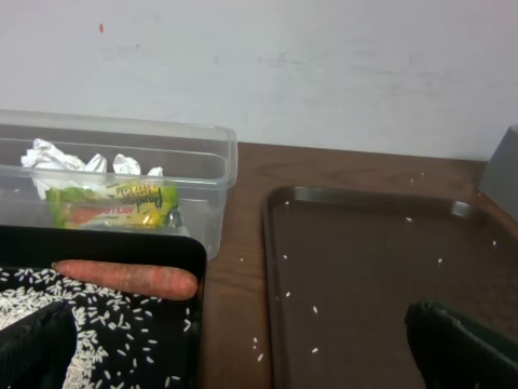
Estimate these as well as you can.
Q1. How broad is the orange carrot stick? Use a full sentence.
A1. In reality, the orange carrot stick is 23 millimetres wide.

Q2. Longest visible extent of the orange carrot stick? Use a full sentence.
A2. In the real world, the longest dimension of the orange carrot stick is about 134 millimetres.

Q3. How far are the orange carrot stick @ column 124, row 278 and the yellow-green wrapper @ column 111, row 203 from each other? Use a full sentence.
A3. From the orange carrot stick to the yellow-green wrapper it is 72 millimetres.

